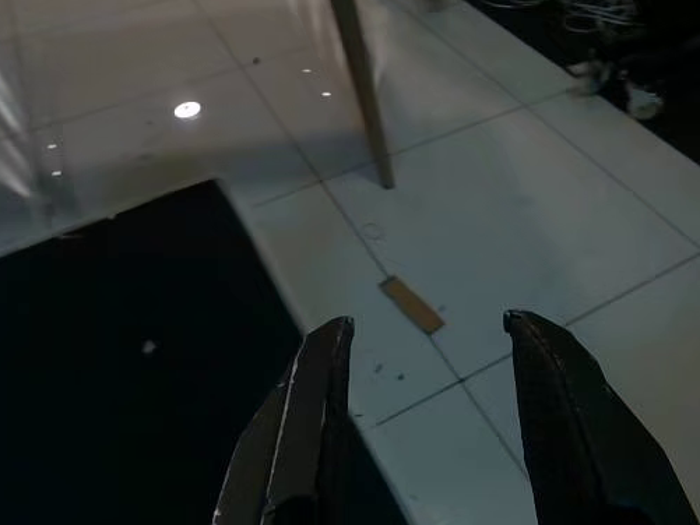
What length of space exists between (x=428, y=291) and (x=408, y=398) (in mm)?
208

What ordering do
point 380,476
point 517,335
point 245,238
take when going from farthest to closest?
point 245,238, point 380,476, point 517,335

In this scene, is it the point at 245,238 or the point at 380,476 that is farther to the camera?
the point at 245,238

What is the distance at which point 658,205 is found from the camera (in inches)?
42.79

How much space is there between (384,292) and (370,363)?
0.143 m

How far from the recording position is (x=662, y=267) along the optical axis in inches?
39.18

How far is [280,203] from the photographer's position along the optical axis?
1184mm

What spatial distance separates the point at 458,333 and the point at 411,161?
443mm

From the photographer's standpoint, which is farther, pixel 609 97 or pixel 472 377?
pixel 609 97

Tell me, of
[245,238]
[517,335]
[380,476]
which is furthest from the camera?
[245,238]

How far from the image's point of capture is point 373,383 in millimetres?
916

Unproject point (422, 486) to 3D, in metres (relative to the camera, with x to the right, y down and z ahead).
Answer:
(0.106, 0.323, 0.813)

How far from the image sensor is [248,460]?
7.5 centimetres

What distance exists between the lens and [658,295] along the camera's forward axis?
3.144 feet

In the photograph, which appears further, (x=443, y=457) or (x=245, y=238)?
(x=245, y=238)

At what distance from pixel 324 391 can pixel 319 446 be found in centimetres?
1.1

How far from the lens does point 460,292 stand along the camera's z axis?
39.60 inches

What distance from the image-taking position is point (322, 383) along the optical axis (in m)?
0.086

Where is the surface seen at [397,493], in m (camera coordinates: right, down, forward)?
(0.069, 0.331, 0.812)

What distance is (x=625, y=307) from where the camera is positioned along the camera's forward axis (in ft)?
3.116

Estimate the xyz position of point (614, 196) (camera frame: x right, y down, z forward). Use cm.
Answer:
(53.9, -13.5, 111.4)

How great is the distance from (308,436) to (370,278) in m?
0.968

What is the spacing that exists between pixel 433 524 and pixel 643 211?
2.378ft
